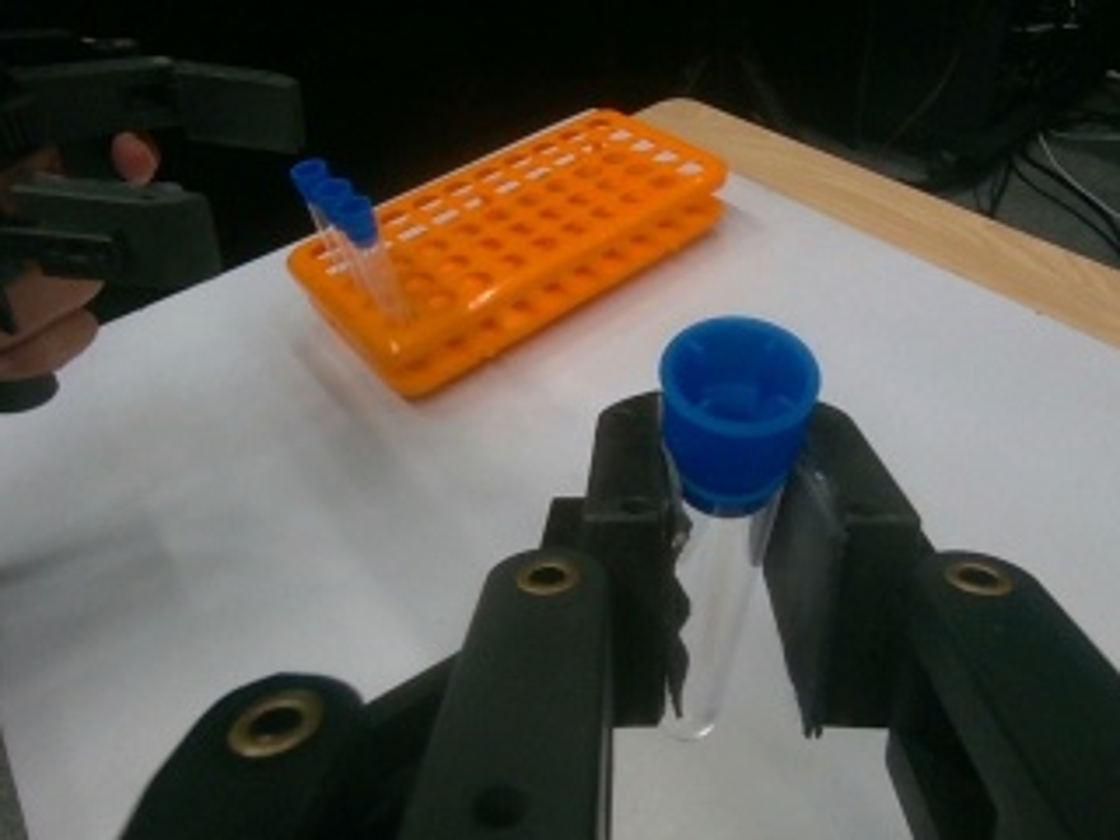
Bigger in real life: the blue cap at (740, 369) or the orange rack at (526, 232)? The orange rack
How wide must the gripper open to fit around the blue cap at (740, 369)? Approximately 1.5 centimetres
